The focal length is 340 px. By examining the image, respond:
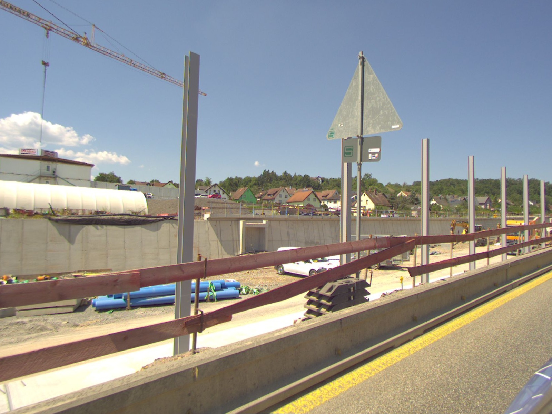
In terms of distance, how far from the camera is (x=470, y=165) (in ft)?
54.7

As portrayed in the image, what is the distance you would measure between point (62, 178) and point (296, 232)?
2057 inches

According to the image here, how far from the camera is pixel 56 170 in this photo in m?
65.3

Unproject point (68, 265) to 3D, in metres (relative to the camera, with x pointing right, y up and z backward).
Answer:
(-14.16, -3.84, -23.18)

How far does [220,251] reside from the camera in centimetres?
3139

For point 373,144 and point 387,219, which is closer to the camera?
point 373,144

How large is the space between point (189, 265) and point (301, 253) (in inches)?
441

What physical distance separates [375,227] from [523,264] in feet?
142

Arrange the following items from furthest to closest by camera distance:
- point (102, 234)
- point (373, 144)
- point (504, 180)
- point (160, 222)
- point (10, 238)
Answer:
1. point (160, 222)
2. point (102, 234)
3. point (10, 238)
4. point (504, 180)
5. point (373, 144)

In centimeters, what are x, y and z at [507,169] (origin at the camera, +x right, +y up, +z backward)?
(1334, 208, -1991)

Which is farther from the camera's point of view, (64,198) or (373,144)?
(64,198)

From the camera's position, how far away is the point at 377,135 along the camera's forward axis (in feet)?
14.8

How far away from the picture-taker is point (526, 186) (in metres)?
23.3

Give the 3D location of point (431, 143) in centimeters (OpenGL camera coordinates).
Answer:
(598, 237, -1327)

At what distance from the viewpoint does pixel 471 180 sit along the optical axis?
54.5ft

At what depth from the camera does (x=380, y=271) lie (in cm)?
2469

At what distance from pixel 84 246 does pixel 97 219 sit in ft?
6.67

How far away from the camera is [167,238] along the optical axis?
28262 mm

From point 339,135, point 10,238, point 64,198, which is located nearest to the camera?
point 339,135

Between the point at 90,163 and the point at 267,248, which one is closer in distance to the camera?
the point at 267,248

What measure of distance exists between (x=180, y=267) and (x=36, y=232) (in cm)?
1043

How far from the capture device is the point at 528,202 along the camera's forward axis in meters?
23.3

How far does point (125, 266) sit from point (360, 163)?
24876mm
